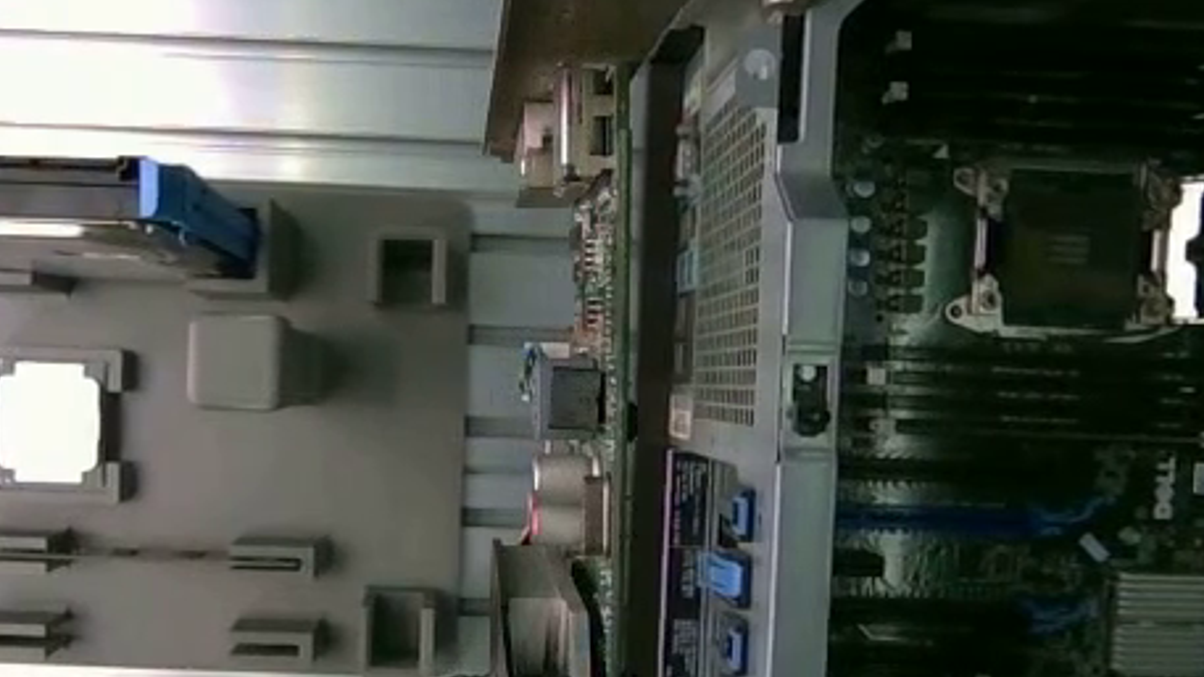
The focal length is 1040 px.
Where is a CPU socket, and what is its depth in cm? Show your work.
Location: (1073, 235)
Endpoints: (977, 245), (1166, 256)
Size in the image = √((1166 − 977)² + (256 − 245)²) = 189 px
Real size ≈ 8.0 cm
Distance from the camera = focal length × real size ÷ size in the image = 1040 × 8.0 ÷ 189 = 44.0 cm
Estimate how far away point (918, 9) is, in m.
0.417
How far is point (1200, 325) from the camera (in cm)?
43.5
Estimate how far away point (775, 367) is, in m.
0.291
